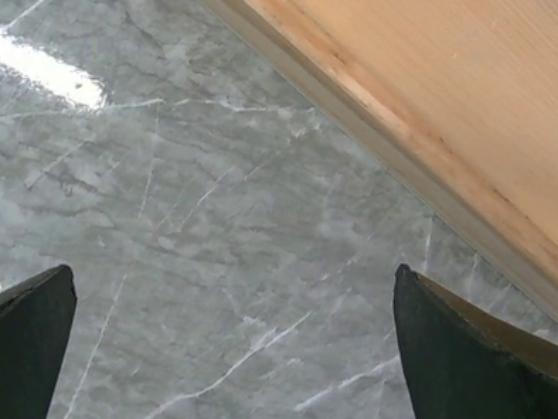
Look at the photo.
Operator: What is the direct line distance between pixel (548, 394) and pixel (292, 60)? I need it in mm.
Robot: 247 millimetres.
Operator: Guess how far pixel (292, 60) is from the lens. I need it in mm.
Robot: 296 millimetres.
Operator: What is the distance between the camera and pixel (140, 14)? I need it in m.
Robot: 0.312 metres.
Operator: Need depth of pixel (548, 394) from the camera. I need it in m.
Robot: 0.073 metres.
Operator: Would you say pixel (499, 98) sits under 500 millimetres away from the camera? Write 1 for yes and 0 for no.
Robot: 1
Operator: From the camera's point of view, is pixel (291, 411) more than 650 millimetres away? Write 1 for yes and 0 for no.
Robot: 0
